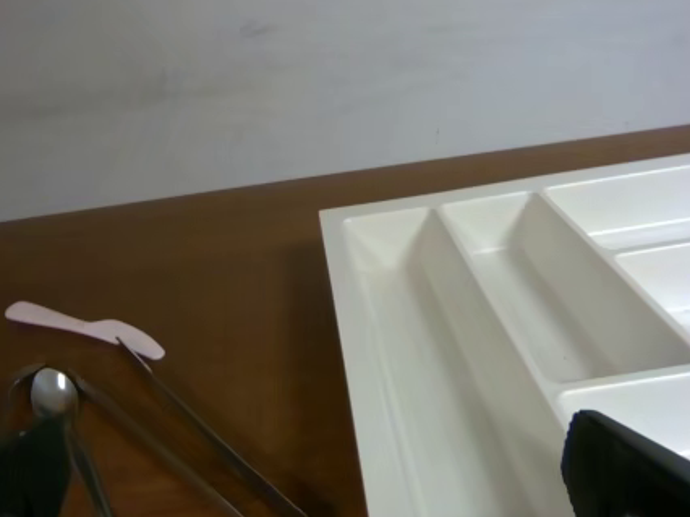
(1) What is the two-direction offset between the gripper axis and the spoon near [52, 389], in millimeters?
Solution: To center the spoon near [52, 389] on the tool axis, the gripper moves 175 millimeters to the left and 158 millimeters down.
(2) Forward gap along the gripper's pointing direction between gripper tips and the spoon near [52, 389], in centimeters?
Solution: Roughly 19.8 centimeters ahead of the tips.
